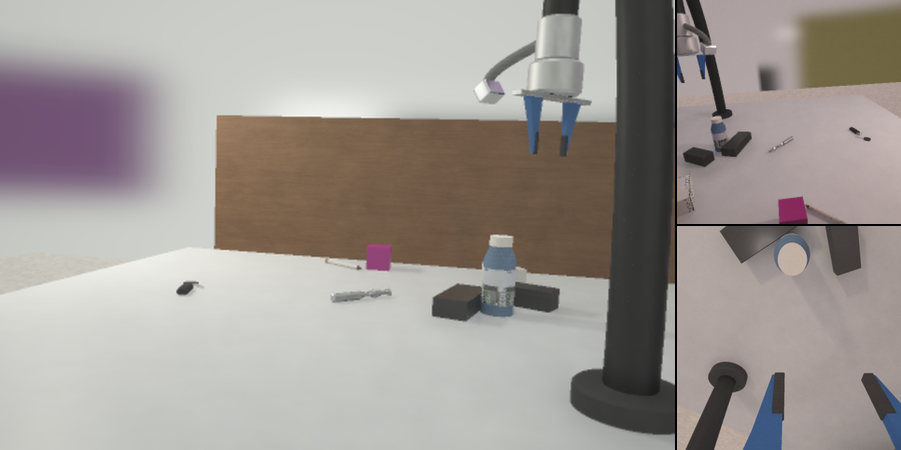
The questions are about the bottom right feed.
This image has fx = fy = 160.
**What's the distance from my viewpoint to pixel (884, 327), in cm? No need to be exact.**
33cm

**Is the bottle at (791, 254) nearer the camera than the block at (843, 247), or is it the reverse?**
the bottle

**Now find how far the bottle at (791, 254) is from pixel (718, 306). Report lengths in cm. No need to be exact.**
20cm

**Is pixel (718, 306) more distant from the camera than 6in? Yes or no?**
yes

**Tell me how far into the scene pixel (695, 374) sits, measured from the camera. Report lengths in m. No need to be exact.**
0.41m

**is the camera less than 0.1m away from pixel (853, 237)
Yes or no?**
no

